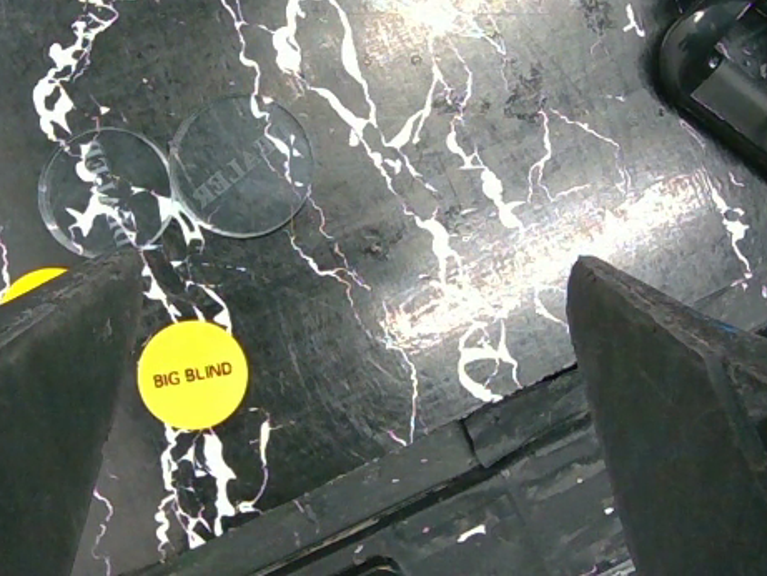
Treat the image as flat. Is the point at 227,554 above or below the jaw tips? below
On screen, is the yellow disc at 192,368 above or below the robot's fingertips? below
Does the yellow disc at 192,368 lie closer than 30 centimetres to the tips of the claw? yes
